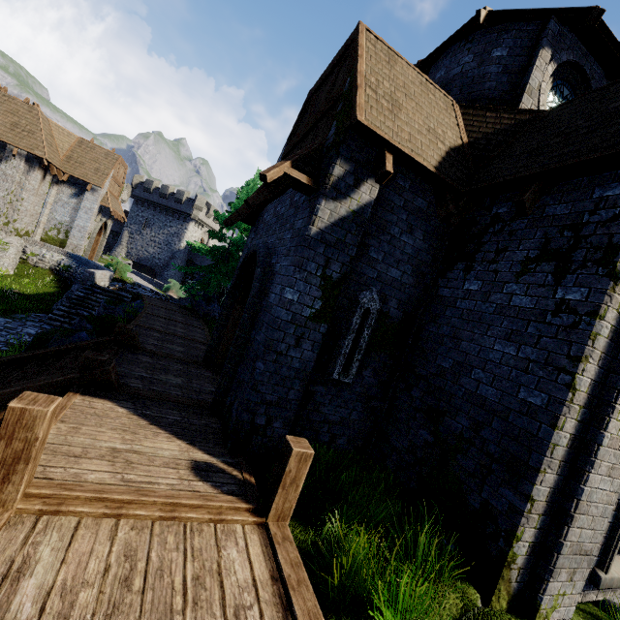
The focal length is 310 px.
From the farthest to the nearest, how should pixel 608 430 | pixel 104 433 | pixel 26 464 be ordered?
pixel 104 433
pixel 608 430
pixel 26 464

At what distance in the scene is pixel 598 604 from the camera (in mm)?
5113

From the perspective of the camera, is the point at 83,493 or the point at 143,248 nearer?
the point at 83,493

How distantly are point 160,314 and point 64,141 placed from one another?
62.1 feet

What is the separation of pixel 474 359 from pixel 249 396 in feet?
12.6

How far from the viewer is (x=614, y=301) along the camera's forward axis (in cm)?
393

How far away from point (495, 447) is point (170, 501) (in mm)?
4405

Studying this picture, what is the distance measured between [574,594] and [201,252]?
19.3 m

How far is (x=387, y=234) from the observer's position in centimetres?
606

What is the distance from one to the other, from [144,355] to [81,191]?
22201mm

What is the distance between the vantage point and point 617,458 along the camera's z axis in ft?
13.6

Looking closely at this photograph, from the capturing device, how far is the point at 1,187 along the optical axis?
19438 mm

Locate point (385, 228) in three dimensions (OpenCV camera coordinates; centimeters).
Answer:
(146, -159, 602)

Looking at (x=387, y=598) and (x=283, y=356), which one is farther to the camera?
(x=283, y=356)

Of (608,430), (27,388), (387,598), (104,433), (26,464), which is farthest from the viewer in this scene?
(27,388)

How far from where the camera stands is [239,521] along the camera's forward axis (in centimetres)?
398

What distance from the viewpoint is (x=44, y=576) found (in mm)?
2637

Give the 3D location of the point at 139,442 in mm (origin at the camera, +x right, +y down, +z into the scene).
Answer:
(-2575, 1991, 4668)

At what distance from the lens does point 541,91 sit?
800 centimetres

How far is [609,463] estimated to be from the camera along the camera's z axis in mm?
4082

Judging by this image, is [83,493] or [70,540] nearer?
[70,540]

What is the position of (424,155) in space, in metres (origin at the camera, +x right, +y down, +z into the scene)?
(2.12, -2.85, 5.73)

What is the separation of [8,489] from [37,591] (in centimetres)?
101
